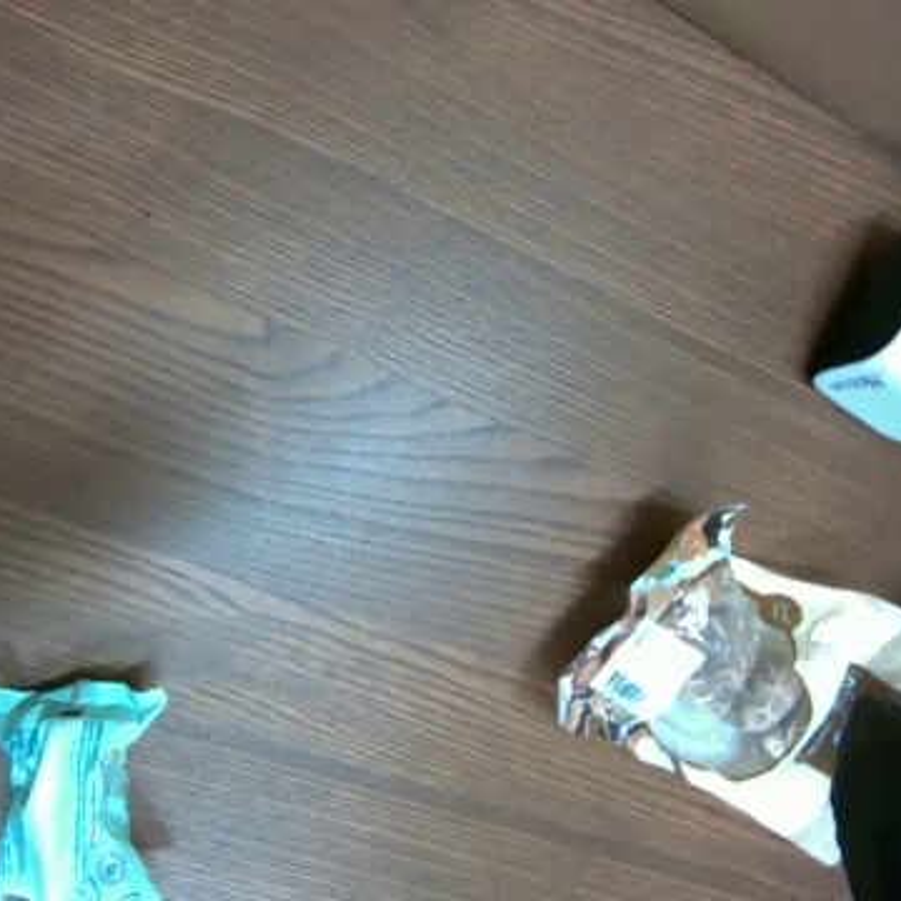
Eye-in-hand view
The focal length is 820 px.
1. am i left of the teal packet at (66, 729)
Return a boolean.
False
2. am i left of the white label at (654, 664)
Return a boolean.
True
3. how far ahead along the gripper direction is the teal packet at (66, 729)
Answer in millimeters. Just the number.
183
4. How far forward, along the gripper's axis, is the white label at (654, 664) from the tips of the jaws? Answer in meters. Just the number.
0.246
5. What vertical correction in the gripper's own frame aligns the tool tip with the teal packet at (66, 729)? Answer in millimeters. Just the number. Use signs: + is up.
-182
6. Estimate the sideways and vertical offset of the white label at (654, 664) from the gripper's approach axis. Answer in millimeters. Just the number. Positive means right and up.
(129, -200)
